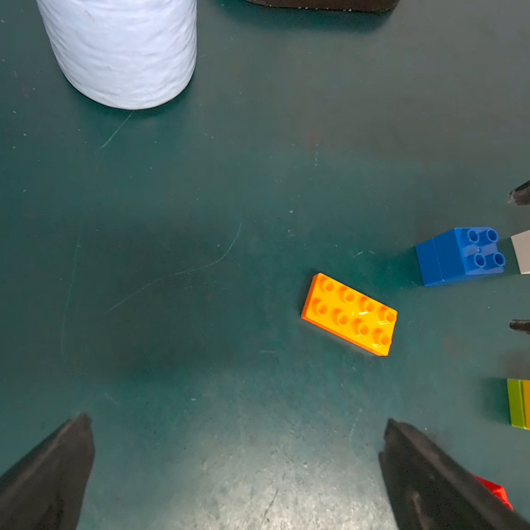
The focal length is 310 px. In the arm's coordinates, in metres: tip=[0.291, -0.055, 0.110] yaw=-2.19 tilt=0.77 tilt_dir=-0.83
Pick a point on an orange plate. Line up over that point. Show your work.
Orange plate: at (339, 308)
Going straight down, the gripper lands at: (207, 403)
Gap right in the picture ≈ 0.088 m
Gap up in the picture ≈ 0.056 m
Picture right, in the arm's axes = (cos(yaw), sin(yaw)) = (cos(-2.19), sin(-2.19)) = (-0.580, -0.814)
Picture up, in the arm's axes = (-sin(yaw), cos(yaw)) = (0.814, -0.580)
Move = gap right × picture right + gap up × picture up = 0.088 × (-0.580, -0.814) + 0.056 × (0.814, -0.580) = (-0.005, -0.104) m
New position = tip + move = (0.291, -0.055) + (-0.005, -0.104) = (0.286, -0.159) m
Distance to move = √((-0.005)² + (-0.104)²) = 0.104 m
Already lined up (within 0.02 m)? 0.104 ≥ 0.02, so no
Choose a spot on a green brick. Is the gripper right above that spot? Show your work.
Green brick: at (516, 388)
Going straight down, the gripper lands at: (207, 403)
Gap right in the picture ≈ 0.222 m
Gap up in the picture ≈ 0.004 m
Picture right, in the arm's axes = (cos(yaw), sin(yaw)) = (cos(-2.19), sin(-2.19)) = (-0.580, -0.814)
Picture up, in the arm's axes = (-sin(yaw), cos(yaw)) = (0.814, -0.580)
Move = gap right × picture right + gap up × picture up = 0.222 × (-0.580, -0.814) + 0.004 × (0.814, -0.580) = (-0.126, -0.183) m
New position = tip + move = (0.291, -0.055) + (-0.126, -0.183) = (0.165, -0.238) m
Distance to move = √((-0.126)² + (-0.183)²) = 0.222 m
Lined up (within 0.02 m)? 0.222 ≥ 0.02, so no
